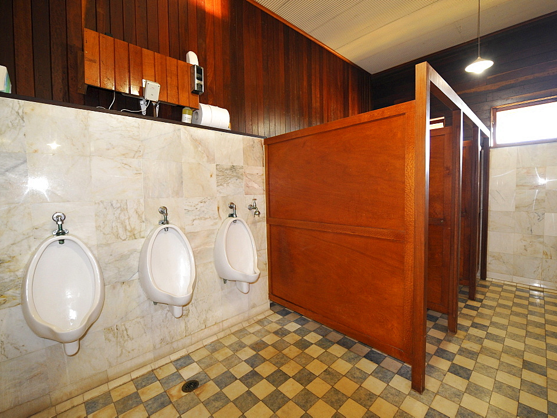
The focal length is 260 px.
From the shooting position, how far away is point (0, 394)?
131cm

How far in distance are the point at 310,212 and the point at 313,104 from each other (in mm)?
1963

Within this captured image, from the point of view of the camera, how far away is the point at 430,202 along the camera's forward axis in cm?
238

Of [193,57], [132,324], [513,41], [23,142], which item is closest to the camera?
[23,142]

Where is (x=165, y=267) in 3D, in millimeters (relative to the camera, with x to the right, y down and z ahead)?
(-796, 413, 1816)

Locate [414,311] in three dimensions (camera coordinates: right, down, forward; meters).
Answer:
(0.82, 0.62, 1.54)

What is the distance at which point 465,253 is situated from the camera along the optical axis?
9.46 ft

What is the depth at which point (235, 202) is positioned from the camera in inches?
90.2

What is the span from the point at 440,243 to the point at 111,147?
2.73m

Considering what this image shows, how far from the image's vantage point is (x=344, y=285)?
1.94m

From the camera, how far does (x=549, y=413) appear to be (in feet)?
4.35

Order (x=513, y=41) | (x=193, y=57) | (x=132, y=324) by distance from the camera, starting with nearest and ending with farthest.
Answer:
(x=132, y=324), (x=193, y=57), (x=513, y=41)

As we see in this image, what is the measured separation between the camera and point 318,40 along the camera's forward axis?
3.40 metres

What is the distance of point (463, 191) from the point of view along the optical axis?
2816 millimetres

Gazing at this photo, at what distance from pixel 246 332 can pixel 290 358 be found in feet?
1.70

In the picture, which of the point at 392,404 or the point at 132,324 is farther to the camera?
the point at 132,324

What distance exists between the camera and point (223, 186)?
86.4 inches

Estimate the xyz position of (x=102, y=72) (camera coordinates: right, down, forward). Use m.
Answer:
(-1.09, -0.84, 1.59)

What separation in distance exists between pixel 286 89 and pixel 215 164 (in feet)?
4.99

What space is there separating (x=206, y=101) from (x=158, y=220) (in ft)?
3.86

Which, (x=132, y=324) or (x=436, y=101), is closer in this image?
(x=132, y=324)

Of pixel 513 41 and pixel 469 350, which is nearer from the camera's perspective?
pixel 469 350

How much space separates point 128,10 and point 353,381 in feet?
9.74
